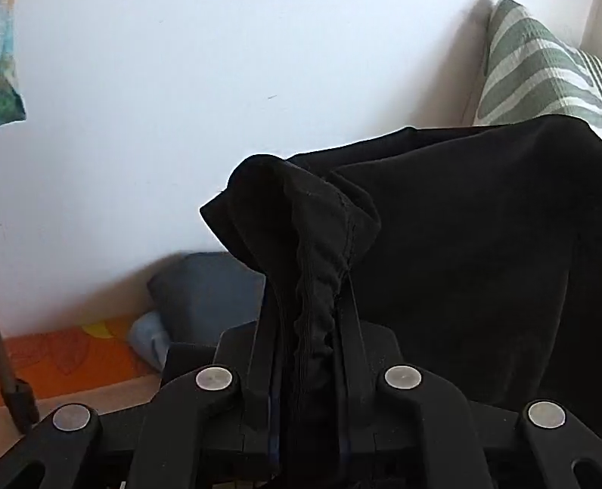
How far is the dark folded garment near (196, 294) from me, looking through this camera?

15.7 inches

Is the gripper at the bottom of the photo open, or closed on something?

The gripper is closed on a piece of fabric.

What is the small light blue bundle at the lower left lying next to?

It is lying next to a larger dark blue-grey bundle.

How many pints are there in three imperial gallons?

There are 24 pints in three imperial gallons.

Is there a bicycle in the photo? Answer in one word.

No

